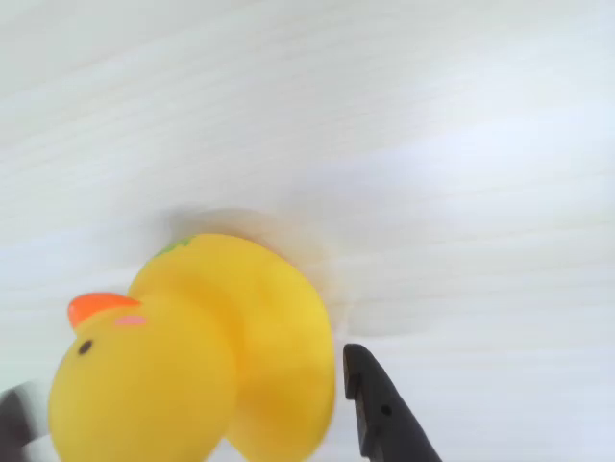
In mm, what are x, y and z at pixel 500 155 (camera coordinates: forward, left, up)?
(102, -67, 30)

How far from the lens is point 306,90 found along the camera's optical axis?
11.1cm

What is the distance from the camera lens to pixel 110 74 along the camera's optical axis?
0.124 m

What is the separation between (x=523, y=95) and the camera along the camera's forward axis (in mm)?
98

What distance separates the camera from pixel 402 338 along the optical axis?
0.389ft

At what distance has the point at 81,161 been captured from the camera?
0.133 metres

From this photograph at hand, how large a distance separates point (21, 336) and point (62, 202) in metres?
0.071

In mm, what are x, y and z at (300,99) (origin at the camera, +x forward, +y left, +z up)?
(112, -7, 51)

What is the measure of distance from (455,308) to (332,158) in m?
0.065

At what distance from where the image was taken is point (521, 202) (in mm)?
103

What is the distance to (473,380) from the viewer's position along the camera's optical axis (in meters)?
0.115

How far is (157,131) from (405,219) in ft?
0.311

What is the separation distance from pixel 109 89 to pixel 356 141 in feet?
0.307

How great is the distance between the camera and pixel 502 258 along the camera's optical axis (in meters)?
0.107

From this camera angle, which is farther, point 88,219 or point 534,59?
point 88,219
